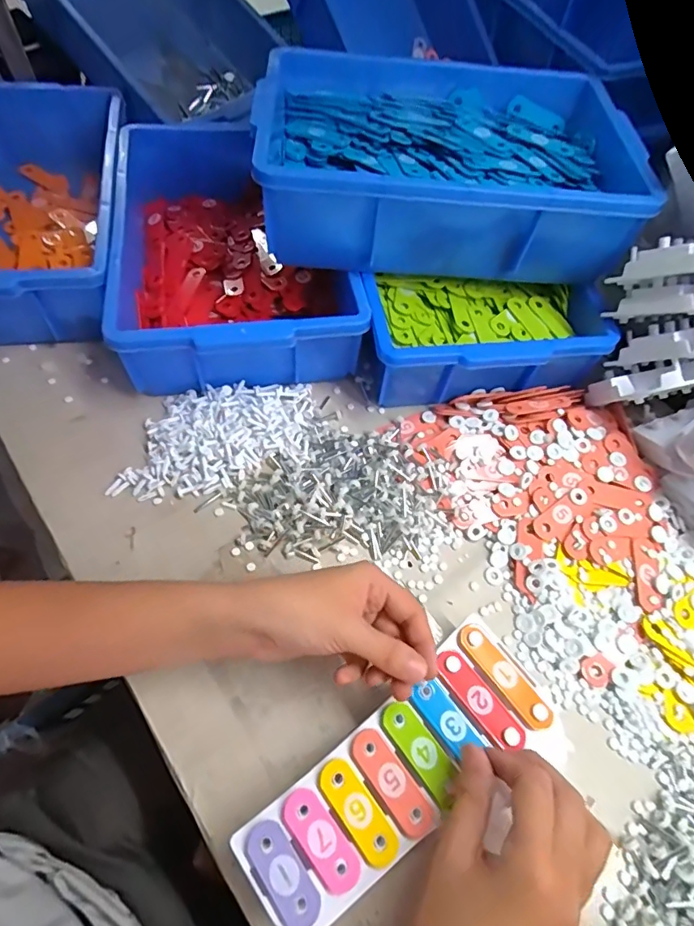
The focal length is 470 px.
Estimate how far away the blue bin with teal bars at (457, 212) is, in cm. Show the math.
Endpoints: (253, 155), (665, 194)
Actual span ≈ 43.7 cm
Span in pixels = √((665 − 253)² + (194 − 155)²) = 414 px
Distance from the camera = focal length × actual span / span in pixels = 470 × 43.7 / 414 = 49.6 cm
